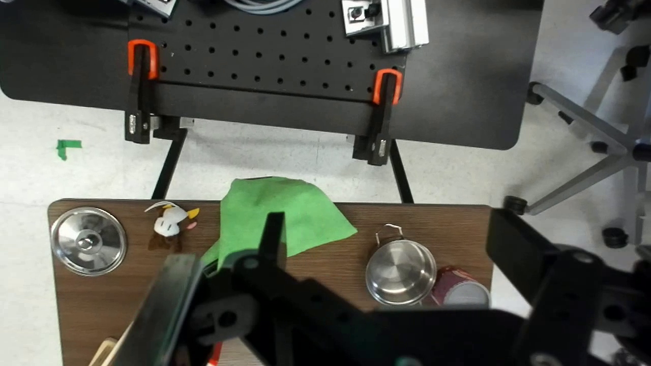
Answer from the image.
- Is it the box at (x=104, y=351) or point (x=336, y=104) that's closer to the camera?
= point (x=336, y=104)
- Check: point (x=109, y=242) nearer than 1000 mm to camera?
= yes
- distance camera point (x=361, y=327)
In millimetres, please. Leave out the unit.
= 79
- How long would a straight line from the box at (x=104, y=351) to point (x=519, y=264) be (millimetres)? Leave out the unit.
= 595
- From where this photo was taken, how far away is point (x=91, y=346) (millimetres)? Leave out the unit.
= 539
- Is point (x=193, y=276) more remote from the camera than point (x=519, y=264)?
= no
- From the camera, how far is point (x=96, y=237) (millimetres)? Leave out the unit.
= 507
